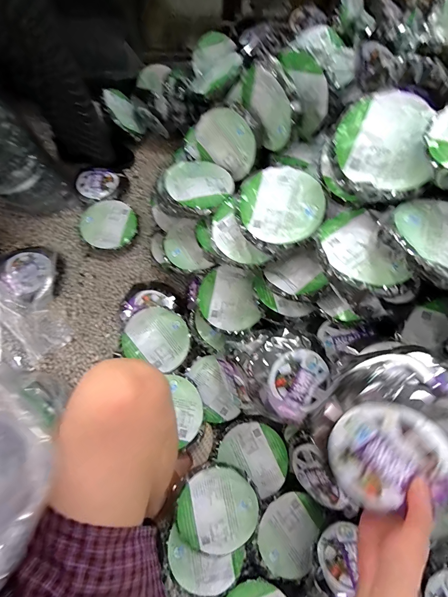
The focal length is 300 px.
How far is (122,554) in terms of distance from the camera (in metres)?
0.308

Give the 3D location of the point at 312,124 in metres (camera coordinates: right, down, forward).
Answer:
(0.187, -0.368, 0.629)

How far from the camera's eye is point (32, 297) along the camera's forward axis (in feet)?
2.530

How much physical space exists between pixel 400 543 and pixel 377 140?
1.684 feet

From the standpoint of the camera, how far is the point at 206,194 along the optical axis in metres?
0.662

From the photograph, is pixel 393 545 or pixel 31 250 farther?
pixel 31 250

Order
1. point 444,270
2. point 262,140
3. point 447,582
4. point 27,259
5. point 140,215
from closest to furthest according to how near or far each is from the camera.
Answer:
1. point 444,270
2. point 447,582
3. point 262,140
4. point 27,259
5. point 140,215

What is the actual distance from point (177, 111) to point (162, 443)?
949mm

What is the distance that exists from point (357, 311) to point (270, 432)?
0.340 meters

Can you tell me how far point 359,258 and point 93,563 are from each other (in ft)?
1.616

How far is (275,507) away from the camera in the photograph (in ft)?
1.985

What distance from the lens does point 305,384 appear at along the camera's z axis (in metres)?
0.516

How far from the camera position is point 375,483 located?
32.1 centimetres

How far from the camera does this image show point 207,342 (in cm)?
70.9

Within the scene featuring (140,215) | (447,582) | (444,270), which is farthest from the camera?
(140,215)

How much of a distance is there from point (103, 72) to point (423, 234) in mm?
1155

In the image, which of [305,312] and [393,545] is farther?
[305,312]

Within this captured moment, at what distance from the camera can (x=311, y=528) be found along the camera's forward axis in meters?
0.601

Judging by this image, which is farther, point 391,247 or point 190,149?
point 190,149

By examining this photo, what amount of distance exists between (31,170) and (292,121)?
681mm

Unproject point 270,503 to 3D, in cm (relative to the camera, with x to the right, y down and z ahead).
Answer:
(9.6, 42.1, 60.9)

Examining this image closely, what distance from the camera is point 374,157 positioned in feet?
1.476

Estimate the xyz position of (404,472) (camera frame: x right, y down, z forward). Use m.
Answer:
(0.187, 0.181, 0.309)
